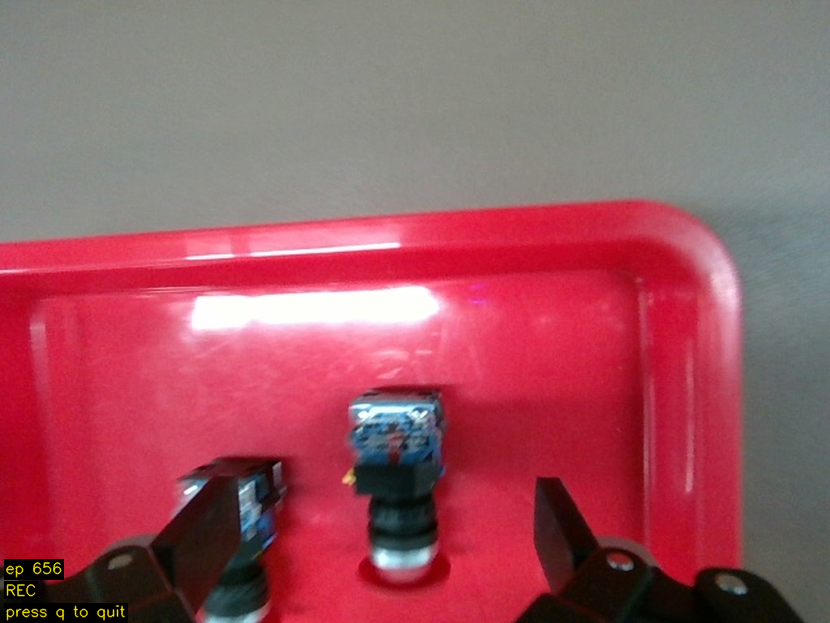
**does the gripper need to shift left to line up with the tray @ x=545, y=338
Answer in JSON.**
{"value": false}

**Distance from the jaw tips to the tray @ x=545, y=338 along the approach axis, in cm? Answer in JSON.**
{"value_cm": 5.0}

